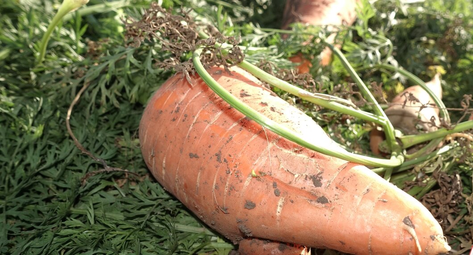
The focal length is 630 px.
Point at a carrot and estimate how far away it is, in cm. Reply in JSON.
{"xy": [411, 112], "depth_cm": 39.4}
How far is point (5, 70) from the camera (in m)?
0.439
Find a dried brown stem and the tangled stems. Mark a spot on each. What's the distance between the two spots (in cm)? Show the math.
Dried brown stem: at (83, 148), depth ≈ 39.1 cm
Tangled stems: at (283, 129), depth ≈ 30.9 cm
Difference in the image plane ≈ 11.9 cm
Depth difference = 39.1 - 30.9 = 8.2 cm
Total distance = √(difference in the image plane² + depth difference²) = √(11.9² + 8.2²) = 14.5 cm
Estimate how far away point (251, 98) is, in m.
0.344
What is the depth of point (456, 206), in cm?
36.7
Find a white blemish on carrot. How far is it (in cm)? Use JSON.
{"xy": [411, 231], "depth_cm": 29.5}
